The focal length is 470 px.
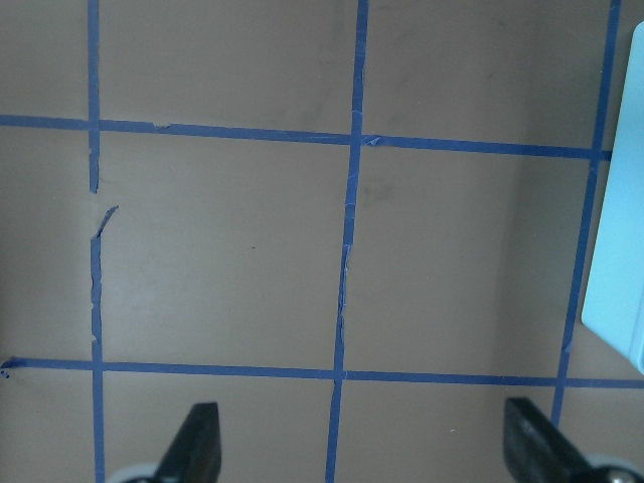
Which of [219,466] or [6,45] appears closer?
[219,466]

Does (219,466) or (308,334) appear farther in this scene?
(308,334)

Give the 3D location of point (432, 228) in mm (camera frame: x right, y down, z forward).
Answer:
(104, -9, 466)

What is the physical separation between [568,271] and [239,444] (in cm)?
39.0

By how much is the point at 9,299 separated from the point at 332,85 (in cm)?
38.2

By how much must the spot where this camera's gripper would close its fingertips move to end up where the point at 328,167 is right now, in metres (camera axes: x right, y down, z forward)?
(-0.010, -0.129, 0.292)

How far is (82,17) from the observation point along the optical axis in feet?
1.376

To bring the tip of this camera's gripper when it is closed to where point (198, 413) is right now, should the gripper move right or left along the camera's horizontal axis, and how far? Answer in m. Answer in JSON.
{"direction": "left", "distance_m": 0.049}

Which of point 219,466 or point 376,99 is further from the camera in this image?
point 376,99

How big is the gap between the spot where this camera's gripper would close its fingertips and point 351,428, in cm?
37.0

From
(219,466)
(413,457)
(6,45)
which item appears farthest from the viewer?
(413,457)

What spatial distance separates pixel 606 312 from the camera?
44.9 cm

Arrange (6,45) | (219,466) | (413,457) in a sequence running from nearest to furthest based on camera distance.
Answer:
1. (219,466)
2. (6,45)
3. (413,457)

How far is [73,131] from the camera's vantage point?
43.6cm

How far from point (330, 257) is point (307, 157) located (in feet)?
0.332

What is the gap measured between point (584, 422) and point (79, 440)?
0.545m

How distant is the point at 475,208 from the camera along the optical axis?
464 millimetres

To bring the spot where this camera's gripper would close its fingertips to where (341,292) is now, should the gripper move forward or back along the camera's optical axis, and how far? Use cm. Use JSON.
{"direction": "forward", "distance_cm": 31.4}

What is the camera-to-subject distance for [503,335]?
0.488 m

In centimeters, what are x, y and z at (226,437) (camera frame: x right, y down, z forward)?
(-10.8, 21.2, 49.6)

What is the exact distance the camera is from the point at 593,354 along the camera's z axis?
496mm

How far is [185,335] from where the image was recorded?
0.475 metres

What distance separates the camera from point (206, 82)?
0.434 meters

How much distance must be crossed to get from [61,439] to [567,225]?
57.0 centimetres

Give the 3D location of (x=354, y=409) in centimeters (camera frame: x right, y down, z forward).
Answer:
(2.8, 18.2, 49.6)

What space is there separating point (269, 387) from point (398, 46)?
36.4 centimetres

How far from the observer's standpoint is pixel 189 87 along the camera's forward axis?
0.434 m
